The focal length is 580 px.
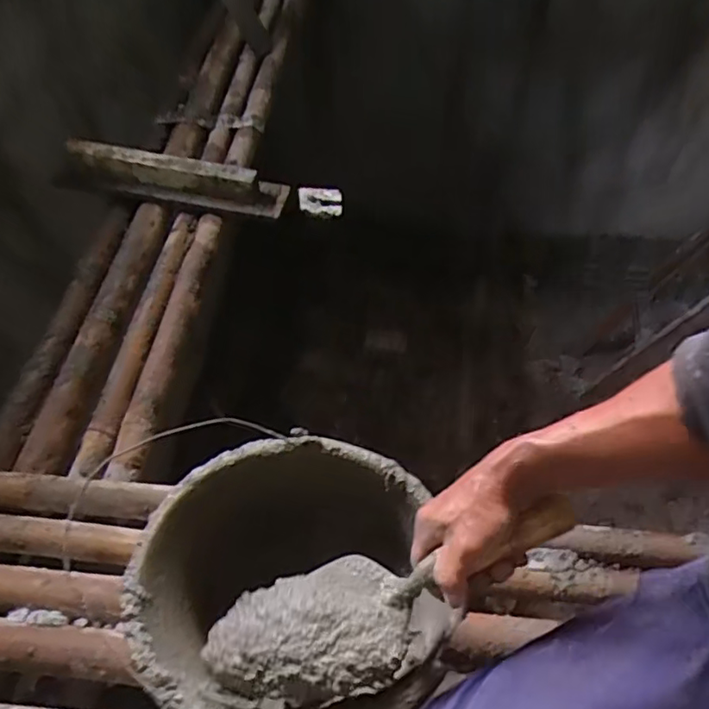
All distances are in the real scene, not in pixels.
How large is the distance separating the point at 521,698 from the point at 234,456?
32.3 centimetres

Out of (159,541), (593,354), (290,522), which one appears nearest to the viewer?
(159,541)

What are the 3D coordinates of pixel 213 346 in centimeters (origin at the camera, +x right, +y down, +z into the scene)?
(-60.2, -3.5, 249.2)

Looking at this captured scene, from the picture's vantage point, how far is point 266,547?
629 mm

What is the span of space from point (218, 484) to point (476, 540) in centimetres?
26.7

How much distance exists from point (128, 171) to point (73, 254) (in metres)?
0.52

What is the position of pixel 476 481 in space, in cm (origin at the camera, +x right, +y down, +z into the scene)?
(9.2, 9.6, 44.0)

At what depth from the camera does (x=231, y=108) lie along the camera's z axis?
4.346 ft

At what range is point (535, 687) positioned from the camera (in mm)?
391

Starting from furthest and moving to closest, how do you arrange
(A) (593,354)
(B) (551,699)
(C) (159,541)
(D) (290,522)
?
(A) (593,354)
(D) (290,522)
(C) (159,541)
(B) (551,699)

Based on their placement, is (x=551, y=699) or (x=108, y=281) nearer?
(x=551, y=699)

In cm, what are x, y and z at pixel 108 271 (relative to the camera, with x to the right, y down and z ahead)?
(-43.6, -14.7, 103.4)

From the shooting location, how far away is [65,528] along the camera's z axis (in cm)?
74.2

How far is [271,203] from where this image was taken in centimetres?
113.0

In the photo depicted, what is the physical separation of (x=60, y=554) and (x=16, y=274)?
34.99 inches

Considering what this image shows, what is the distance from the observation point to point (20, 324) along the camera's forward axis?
4.496 ft

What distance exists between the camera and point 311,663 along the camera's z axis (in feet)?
1.44

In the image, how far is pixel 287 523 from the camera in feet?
2.03

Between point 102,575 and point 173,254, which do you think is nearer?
point 102,575

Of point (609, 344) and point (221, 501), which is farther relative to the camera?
point (609, 344)

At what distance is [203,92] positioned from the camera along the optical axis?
1.29 m

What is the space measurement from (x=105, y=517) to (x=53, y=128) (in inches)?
46.59

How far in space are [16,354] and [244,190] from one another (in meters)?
0.73
